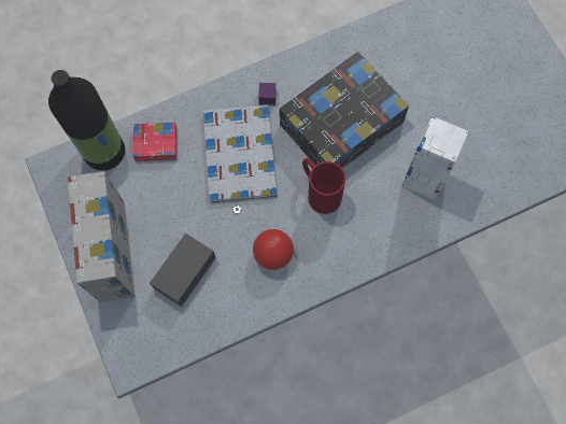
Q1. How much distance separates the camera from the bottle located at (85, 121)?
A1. 1.32m.

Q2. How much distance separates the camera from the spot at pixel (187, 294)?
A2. 1.42m.

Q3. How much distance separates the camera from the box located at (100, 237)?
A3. 1.30m.

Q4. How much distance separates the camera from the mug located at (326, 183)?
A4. 1.51m.

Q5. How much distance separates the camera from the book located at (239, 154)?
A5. 1.52m.

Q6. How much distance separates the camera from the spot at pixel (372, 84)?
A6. 1.49m.

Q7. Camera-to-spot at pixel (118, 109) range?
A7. 2.35m.

